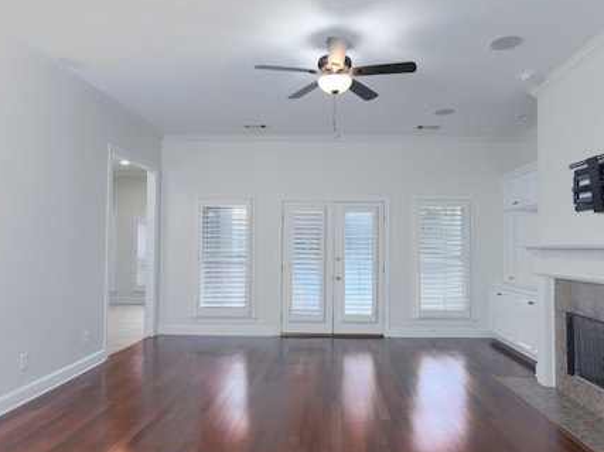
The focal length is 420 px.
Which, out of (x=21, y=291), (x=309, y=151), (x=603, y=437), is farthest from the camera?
(x=309, y=151)

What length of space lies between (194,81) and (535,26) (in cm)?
309

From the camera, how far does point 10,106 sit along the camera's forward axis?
3595mm

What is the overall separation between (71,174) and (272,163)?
2.88 metres

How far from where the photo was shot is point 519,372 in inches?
170

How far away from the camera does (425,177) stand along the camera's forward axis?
634 cm

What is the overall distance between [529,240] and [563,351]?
81.8 inches

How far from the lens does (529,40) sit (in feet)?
11.0

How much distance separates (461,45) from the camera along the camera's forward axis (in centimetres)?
348

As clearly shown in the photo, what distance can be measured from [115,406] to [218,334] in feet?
9.33

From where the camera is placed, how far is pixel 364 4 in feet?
9.61

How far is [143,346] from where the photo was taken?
565 centimetres

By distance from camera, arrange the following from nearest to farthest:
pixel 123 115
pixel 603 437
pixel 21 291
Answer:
pixel 603 437
pixel 21 291
pixel 123 115

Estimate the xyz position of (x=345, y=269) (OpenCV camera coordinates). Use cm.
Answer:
(68, 66, 630)

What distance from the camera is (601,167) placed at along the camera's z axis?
125 inches

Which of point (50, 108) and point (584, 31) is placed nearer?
point (584, 31)

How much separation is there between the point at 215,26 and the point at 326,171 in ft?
11.2

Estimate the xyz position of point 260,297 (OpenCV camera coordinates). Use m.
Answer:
(-0.61, 1.10, 6.37)

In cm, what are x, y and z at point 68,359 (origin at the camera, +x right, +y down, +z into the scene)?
(-234, 135, 427)

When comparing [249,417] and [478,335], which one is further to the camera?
[478,335]

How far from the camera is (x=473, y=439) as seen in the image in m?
2.77

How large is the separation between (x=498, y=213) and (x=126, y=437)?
5568 millimetres

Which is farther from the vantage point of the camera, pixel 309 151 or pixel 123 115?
pixel 309 151
